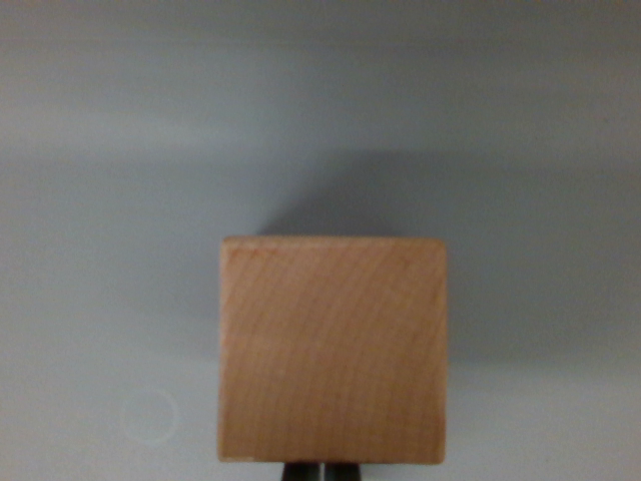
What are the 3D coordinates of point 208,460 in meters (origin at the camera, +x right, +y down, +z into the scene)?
(-0.030, 0.054, 0.157)

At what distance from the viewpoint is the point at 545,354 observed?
0.514ft

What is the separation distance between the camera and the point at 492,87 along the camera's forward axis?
0.153m

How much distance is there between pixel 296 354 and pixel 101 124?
80 millimetres

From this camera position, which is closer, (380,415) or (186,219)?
(380,415)

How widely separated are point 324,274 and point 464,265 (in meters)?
0.053

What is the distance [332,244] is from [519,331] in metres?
0.066

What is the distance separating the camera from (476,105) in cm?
15.3

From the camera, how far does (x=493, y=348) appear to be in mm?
156

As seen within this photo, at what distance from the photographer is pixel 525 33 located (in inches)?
6.10

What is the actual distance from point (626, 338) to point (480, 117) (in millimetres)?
67

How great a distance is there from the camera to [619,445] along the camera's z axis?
157 mm

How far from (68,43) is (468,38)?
3.89 inches

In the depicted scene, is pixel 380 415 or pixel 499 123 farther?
pixel 499 123

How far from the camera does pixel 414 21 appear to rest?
0.155 meters

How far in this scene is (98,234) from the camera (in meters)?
0.154

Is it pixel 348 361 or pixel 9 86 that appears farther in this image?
pixel 9 86

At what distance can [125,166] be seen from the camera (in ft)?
0.504

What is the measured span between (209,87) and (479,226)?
0.076 metres

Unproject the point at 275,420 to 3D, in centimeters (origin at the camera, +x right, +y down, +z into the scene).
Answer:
(-0.9, 3.3, 11.8)

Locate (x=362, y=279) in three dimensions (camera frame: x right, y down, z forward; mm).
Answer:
(7, 6, 116)
